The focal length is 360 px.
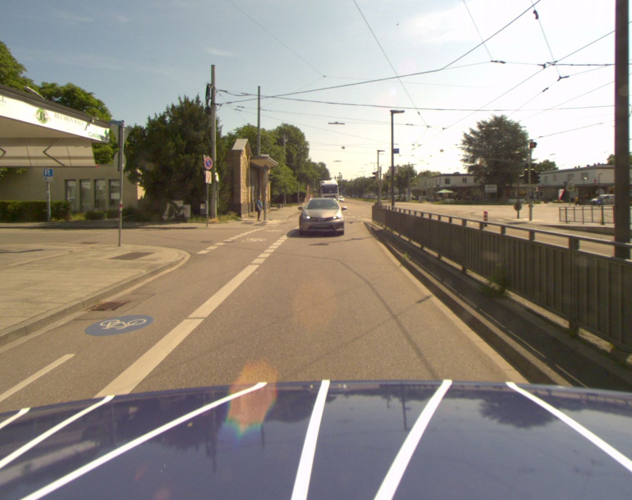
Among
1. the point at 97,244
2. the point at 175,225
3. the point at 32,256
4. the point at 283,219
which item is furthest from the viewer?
the point at 283,219

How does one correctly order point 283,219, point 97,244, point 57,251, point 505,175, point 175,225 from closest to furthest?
point 57,251 → point 97,244 → point 175,225 → point 283,219 → point 505,175

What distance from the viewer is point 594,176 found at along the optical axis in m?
65.1

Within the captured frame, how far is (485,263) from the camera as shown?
5.51m

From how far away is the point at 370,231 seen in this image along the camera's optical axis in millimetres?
16107

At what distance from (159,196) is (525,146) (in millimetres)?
70055

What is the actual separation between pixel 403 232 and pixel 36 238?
13.6 metres

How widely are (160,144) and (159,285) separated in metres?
13.8

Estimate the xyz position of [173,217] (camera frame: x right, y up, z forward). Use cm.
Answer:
(-748, 175, 1907)

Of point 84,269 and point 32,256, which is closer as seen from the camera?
point 84,269

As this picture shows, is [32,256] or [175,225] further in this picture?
[175,225]

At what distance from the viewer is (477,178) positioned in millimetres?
74028

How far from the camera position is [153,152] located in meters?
19.3

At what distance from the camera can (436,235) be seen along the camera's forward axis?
311 inches

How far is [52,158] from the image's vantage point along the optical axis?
32.3 ft

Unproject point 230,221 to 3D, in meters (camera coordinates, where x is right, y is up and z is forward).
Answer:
(-4.91, 1.69, 20.75)

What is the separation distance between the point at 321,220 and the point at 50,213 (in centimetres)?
1545

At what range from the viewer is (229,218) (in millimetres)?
21486

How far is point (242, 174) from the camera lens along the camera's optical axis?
22.9m

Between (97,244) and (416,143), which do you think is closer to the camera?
(97,244)

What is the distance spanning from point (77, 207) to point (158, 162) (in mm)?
9915

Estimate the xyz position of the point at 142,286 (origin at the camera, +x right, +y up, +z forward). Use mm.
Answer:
(-3361, -656, 7230)

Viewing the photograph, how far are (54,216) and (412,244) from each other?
18.8 m
